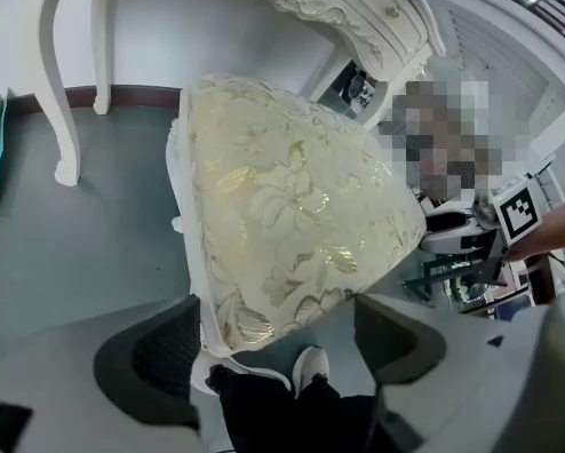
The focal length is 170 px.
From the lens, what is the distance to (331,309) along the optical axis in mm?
106

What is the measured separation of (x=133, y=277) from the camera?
35.9 cm

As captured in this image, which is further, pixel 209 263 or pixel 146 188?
pixel 146 188

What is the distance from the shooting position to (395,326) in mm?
65

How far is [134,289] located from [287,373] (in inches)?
18.41

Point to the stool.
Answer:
[285,221]

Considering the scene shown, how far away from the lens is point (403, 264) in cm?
107.5

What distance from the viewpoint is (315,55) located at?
584 millimetres

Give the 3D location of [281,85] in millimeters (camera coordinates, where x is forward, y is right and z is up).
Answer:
(713, -2, 712)

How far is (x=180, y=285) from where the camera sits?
41.3cm

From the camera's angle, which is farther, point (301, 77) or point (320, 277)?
point (301, 77)

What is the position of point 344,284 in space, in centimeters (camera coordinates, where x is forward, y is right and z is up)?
(11.2, 4.2, -4.0)

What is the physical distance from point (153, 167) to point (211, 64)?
495 millimetres

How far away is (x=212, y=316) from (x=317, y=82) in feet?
3.109

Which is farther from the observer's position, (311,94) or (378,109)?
(311,94)

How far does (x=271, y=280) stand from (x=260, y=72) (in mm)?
907

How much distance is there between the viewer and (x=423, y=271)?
3.843ft

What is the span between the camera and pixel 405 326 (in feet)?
0.194
